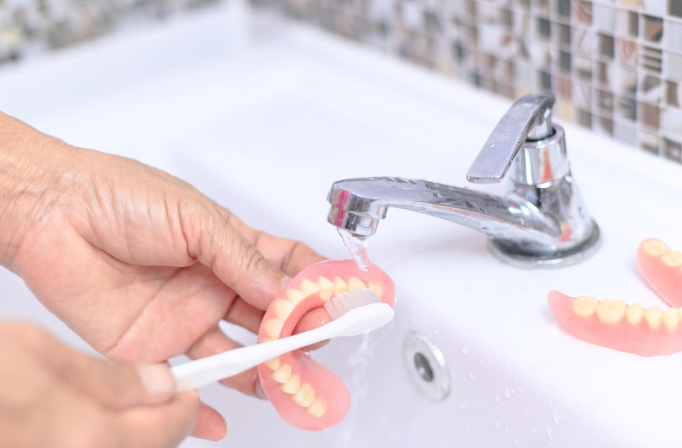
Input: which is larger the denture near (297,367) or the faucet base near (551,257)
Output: the denture
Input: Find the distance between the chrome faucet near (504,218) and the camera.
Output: 18.7 in
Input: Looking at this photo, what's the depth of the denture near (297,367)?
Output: 18.2 in
